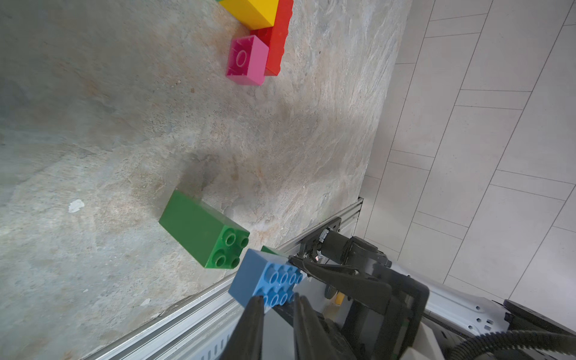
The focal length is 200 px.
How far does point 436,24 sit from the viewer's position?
56.4 cm

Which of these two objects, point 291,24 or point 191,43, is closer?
point 191,43

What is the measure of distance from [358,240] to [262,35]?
412 mm

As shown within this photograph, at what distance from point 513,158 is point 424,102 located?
0.834 ft

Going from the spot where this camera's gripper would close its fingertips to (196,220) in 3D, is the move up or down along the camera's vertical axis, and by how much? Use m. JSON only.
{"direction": "up", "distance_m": 0.027}

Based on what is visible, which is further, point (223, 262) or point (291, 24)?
point (291, 24)

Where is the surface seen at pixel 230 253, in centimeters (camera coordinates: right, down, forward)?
(-3.8, 4.7, 15.8)

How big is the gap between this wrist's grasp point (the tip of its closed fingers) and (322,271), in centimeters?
8.7

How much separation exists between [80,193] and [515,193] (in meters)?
0.85

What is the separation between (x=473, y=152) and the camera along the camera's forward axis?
56.2 cm

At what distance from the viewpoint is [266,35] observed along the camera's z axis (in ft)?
0.62

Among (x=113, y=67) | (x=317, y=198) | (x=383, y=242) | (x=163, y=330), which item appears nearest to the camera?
(x=113, y=67)

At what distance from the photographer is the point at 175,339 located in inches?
9.30

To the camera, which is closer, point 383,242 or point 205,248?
point 205,248

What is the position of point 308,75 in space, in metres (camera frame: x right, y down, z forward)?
(0.041, -0.149, 0.282)

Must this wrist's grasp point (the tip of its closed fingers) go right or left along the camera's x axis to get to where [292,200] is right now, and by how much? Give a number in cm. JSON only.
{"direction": "right", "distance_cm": 2.4}

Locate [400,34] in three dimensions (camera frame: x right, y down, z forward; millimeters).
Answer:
(328, -390, 540)

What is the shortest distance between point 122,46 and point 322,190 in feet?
1.25

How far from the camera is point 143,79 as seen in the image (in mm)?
141

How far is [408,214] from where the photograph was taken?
2.230 ft

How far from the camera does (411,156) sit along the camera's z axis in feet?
2.13

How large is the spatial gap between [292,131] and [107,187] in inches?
8.60

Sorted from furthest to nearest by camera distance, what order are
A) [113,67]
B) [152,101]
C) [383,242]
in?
1. [383,242]
2. [152,101]
3. [113,67]

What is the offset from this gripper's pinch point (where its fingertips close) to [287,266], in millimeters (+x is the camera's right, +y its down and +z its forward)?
(6, 6, 63)

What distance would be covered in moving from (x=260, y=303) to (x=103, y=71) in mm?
158

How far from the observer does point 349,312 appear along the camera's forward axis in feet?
0.59

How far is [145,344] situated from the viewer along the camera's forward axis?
207 mm
